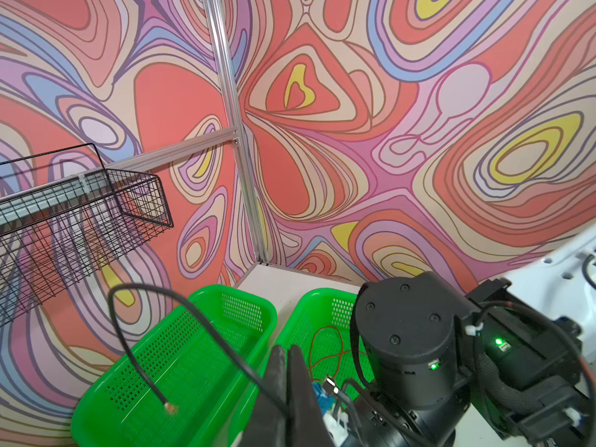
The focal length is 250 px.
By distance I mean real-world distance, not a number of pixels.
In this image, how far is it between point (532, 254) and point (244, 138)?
2.613 ft

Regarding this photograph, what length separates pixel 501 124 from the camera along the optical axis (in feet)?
1.716

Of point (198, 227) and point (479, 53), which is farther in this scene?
point (198, 227)

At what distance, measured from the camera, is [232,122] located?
2.499ft

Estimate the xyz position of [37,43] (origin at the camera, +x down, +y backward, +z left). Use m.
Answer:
(-0.274, -0.377, 0.425)

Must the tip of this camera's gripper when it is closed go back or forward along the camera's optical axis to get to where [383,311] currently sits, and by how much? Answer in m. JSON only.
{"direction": "forward", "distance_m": 0.078}

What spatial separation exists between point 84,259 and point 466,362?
0.603 meters

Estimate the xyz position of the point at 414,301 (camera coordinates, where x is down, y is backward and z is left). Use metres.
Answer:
(0.048, -0.172, -0.077)

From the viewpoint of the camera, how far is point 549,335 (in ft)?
0.624

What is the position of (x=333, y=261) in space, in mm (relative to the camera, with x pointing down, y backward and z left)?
(119, -858, -117)

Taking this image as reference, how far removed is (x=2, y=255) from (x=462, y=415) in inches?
24.25

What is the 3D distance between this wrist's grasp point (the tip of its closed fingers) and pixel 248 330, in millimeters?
617

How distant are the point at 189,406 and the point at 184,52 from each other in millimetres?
772

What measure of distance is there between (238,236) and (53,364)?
53.5cm

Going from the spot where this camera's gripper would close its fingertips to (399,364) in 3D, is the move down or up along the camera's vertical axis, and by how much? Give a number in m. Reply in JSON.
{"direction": "down", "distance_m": 0.028}

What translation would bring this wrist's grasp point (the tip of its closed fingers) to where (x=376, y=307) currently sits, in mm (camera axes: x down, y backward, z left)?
(5, -82, -60)

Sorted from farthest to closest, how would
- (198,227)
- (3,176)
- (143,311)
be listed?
(198,227) → (143,311) → (3,176)

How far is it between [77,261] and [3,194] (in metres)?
0.148

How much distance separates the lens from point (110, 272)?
1.664 feet

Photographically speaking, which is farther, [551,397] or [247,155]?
[247,155]

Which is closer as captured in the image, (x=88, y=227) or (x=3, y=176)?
(x=3, y=176)

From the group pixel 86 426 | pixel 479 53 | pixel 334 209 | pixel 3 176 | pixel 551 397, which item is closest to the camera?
pixel 551 397

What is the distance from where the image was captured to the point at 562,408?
0.569ft

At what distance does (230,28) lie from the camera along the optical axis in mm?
660

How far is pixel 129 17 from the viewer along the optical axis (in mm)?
491

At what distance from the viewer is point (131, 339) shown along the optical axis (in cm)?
55.7

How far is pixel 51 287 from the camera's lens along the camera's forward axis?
1.383ft
